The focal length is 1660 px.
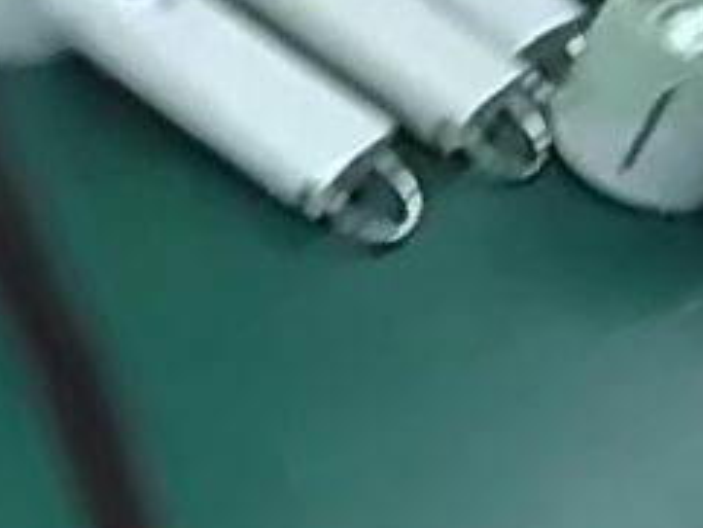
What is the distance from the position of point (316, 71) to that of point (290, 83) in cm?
1.5

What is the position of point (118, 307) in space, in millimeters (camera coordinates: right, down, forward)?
(-83, 16, 588)

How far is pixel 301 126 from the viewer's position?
521 mm

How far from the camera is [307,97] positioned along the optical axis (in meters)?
0.527

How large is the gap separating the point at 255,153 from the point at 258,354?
9.2 centimetres

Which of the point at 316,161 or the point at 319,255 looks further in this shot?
the point at 319,255

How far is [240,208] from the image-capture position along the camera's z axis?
58.0 centimetres

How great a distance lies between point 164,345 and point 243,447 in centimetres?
4.5

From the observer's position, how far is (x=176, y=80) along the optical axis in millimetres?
522

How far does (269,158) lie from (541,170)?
0.097 m

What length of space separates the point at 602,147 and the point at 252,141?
11.5 centimetres

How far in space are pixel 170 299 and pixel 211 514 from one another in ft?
0.253

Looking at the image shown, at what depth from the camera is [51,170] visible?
586 millimetres

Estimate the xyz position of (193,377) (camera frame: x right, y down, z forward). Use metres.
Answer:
(-0.055, 0.040, 0.585)

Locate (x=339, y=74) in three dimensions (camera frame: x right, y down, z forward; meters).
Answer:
(-0.004, -0.062, 0.547)

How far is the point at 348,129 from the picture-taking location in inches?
20.57

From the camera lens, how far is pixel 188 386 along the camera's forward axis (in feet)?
1.920

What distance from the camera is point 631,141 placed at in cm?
53.9

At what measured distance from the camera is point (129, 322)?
0.588 meters

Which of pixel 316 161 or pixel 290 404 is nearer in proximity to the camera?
pixel 316 161
